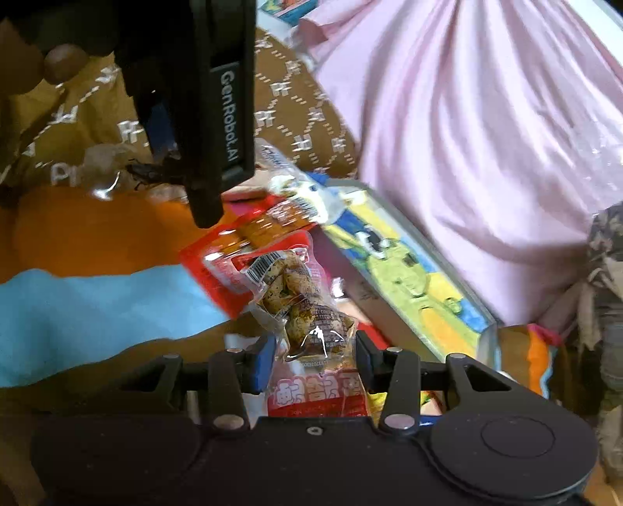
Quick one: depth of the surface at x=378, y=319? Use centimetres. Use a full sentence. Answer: The surface at x=378, y=319 has a depth from the camera of 29.4 centimetres.
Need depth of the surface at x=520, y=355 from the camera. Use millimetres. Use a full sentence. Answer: The camera is separated from the surface at x=520, y=355 by 357 millimetres.
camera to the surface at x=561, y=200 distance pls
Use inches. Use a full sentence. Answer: Along the camera's viewing axis, the surface at x=561, y=200 is 17.7 inches out.
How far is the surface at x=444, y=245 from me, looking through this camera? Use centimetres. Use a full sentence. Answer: Along the camera's viewing axis, the surface at x=444, y=245 is 50.8 centimetres out.
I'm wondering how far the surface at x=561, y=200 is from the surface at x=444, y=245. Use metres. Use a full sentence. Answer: Measured point to point, the surface at x=444, y=245 and the surface at x=561, y=200 are 0.315 metres apart.
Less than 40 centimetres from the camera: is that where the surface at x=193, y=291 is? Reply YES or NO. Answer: YES
